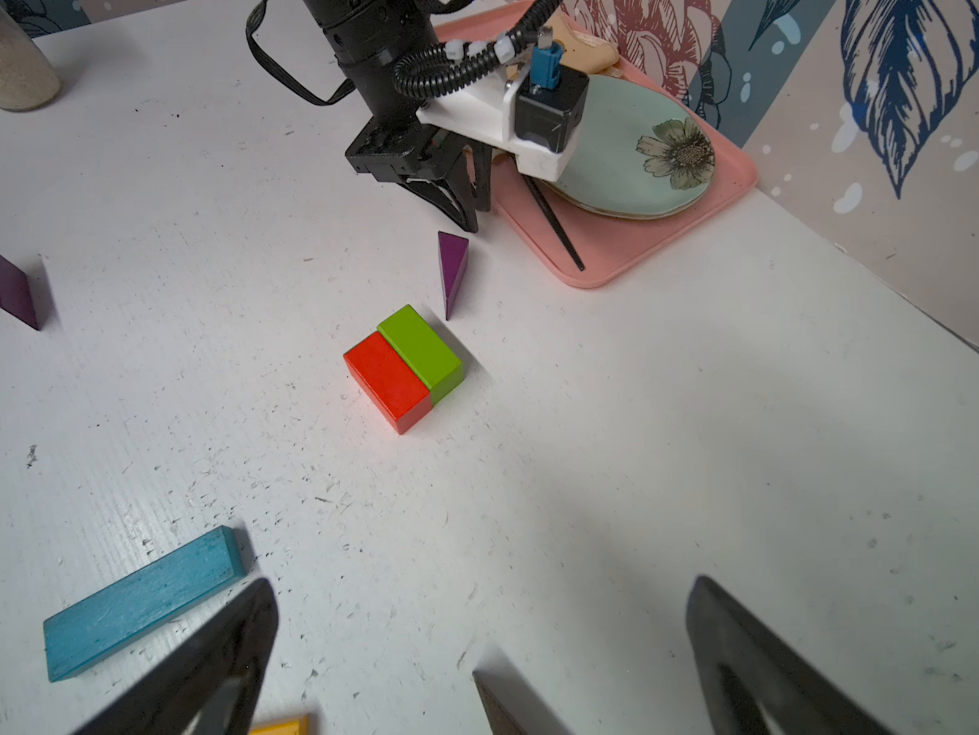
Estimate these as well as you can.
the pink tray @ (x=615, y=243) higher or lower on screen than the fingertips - higher
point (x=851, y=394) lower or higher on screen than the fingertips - higher
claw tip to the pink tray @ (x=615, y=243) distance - 342 mm
